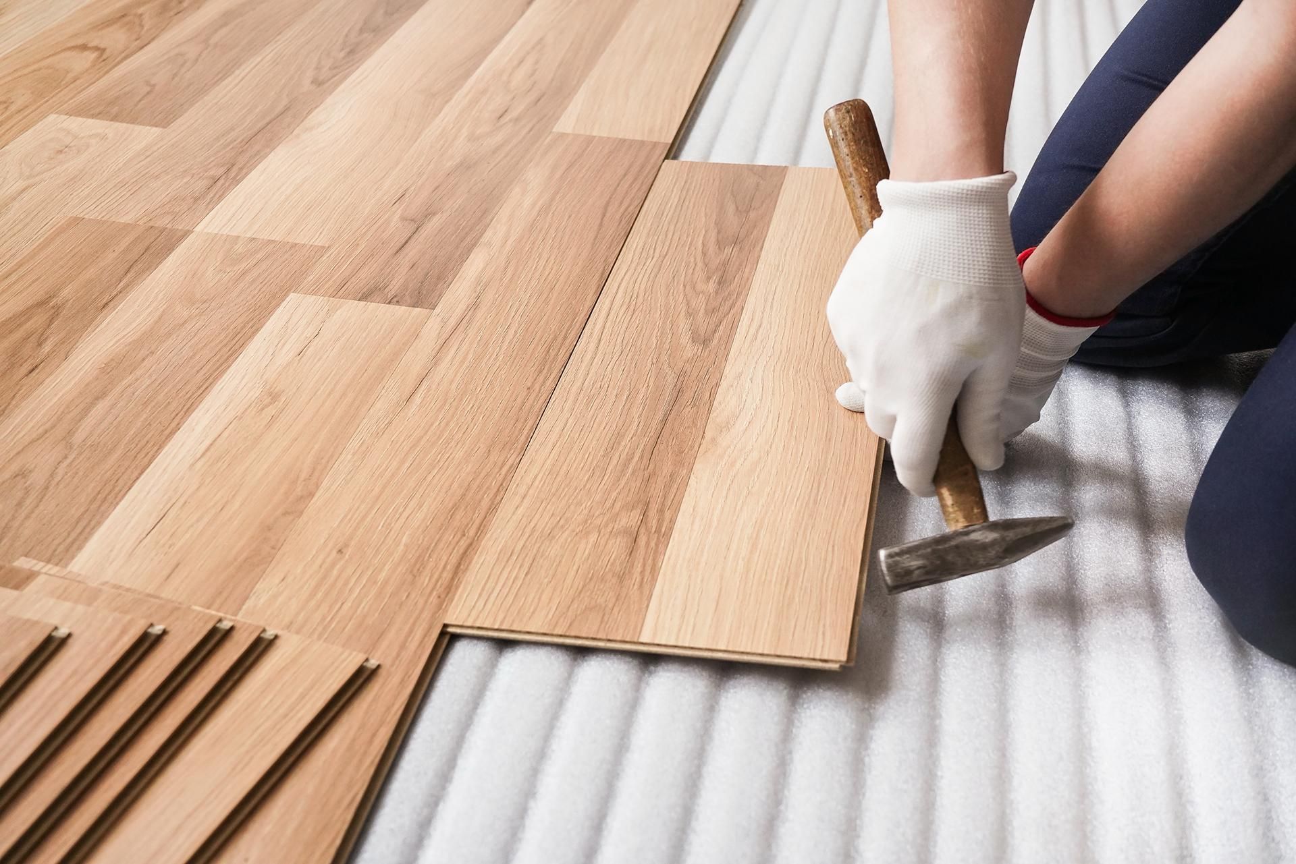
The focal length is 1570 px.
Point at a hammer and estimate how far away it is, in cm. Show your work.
Position in the image: (956, 464)
Edges: (842, 102), (975, 569)
Size in the image = √((975 - 842)² + (569 - 102)²) = 486 px
True size ≈ 24.7 cm
Distance = focal length · true size / size in the image = 1570 · 24.7 / 486 = 79.8 cm
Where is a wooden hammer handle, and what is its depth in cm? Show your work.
Position in the image: (866, 208)
Edges: (842, 102), (971, 522)
Size in the image = √((971 - 842)² + (522 - 102)²) = 439 px
True size ≈ 23.5 cm
Distance = focal length · true size / size in the image = 1570 · 23.5 / 439 = 84.0 cm
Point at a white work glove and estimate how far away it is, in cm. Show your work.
Position in the image: (932, 322)
Edges: (919, 492), (942, 181)
Size in the image = √((942 - 919)² + (492 - 181)²) = 312 px
True size ≈ 15.8 cm
Distance = focal length · true size / size in the image = 1570 · 15.8 / 312 = 79.5 cm
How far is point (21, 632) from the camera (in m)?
0.761
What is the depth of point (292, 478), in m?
0.884
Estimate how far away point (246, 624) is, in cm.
80.0
